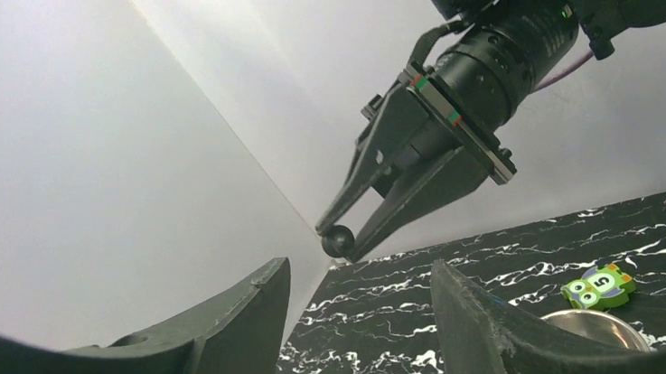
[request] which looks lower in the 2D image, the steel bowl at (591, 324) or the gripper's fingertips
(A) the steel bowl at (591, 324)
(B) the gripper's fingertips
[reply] (A) the steel bowl at (591, 324)
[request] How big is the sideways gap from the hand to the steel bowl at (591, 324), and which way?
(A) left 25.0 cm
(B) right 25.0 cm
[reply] (B) right 25.0 cm
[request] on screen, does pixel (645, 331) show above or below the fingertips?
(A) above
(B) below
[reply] (B) below
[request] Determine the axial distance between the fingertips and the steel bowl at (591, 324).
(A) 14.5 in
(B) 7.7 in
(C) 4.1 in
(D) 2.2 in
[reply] (C) 4.1 in
